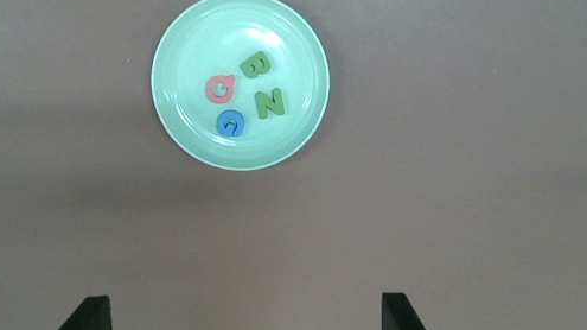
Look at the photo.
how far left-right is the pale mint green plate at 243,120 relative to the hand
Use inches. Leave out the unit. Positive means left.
0.9

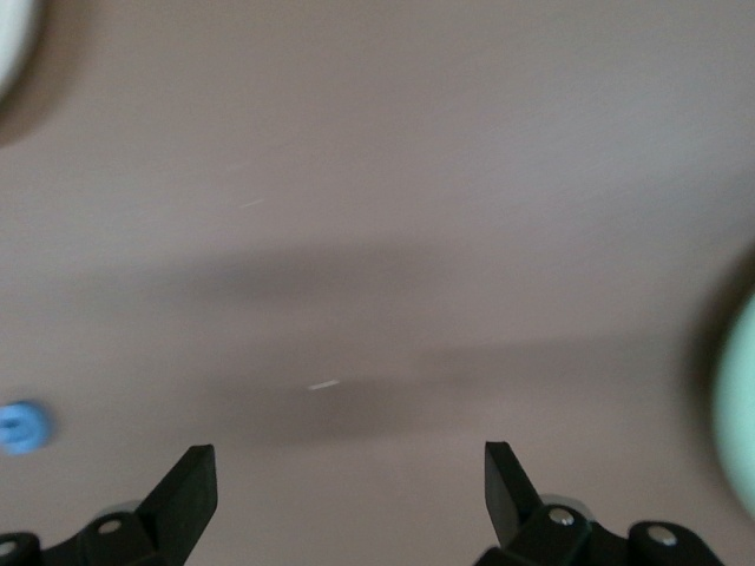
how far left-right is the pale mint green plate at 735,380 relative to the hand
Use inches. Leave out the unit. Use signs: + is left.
-7.4

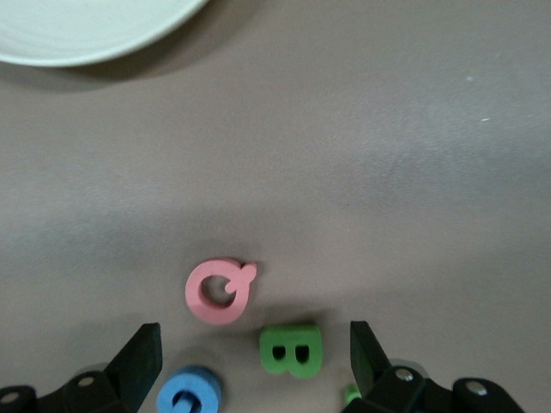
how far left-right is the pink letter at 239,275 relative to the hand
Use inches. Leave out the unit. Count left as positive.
0.3

